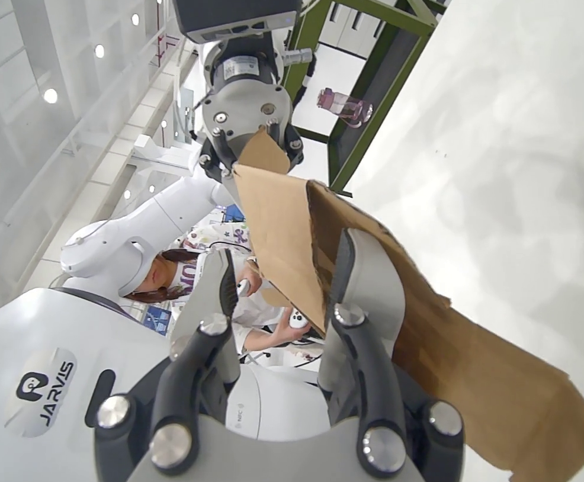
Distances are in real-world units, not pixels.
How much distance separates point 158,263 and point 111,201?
5.00m

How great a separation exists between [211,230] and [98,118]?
5.75 meters

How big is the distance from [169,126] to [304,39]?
6341mm

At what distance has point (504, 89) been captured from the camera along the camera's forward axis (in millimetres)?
297

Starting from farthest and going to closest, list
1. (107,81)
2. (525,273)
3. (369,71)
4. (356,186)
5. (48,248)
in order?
1. (107,81)
2. (48,248)
3. (369,71)
4. (356,186)
5. (525,273)

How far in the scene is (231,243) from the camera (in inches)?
41.77

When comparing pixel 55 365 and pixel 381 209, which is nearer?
pixel 55 365

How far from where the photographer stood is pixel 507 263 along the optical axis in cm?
27.0

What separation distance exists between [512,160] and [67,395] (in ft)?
1.85

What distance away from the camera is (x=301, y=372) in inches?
25.84

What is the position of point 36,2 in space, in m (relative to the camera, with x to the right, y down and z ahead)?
(-3.557, -3.338, 3.535)

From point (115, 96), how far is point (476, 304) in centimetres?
701.9

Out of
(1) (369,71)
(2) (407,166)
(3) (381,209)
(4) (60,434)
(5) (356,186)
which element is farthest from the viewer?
(1) (369,71)

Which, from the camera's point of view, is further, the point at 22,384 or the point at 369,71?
the point at 369,71

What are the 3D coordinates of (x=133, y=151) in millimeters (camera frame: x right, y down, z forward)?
(-3077, -1732, 5350)

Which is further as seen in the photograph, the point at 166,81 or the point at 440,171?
the point at 166,81

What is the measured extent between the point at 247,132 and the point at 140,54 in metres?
7.50

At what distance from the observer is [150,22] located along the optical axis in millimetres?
5895

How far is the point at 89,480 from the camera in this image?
0.31 m

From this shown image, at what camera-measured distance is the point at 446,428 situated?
0.203 feet

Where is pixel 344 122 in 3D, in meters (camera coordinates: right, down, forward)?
(0.222, -0.519, 1.243)

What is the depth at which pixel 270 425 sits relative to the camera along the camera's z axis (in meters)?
0.48

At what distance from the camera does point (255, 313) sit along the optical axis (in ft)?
3.30
